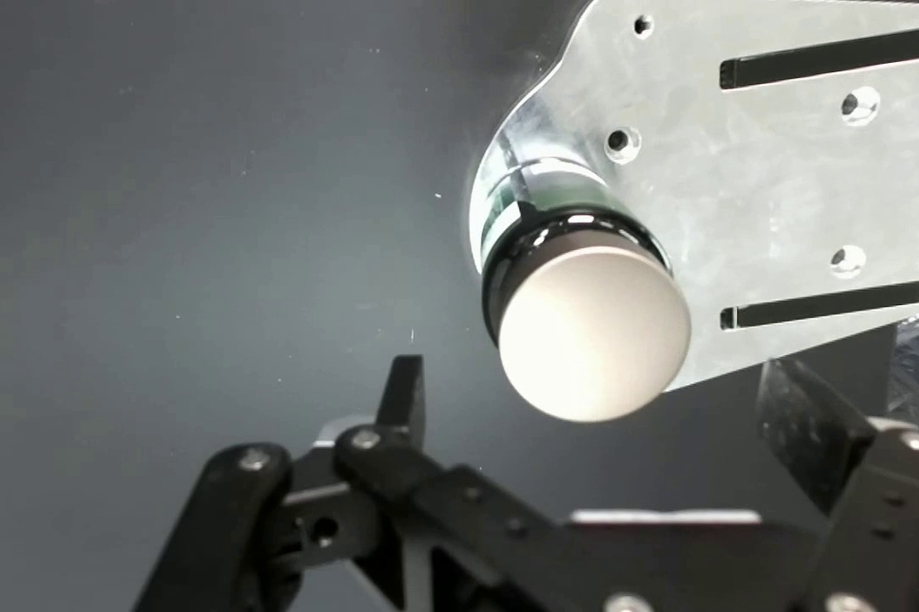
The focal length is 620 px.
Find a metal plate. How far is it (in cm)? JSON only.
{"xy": [761, 185], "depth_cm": 27.6}
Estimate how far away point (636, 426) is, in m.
0.35
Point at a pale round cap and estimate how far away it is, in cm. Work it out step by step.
Pixel: (595, 332)
Opposite edges: (566, 419), (625, 238)
Size in the image = sqrt((625 - 566)**2 + (419 - 238)**2) = 190 px
Physical size ~ 5.5 cm
Distance = focal length * physical size / size in the image = 620 * 5.5 / 190 = 17.9 cm
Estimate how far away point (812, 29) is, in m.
0.25
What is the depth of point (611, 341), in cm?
17.5
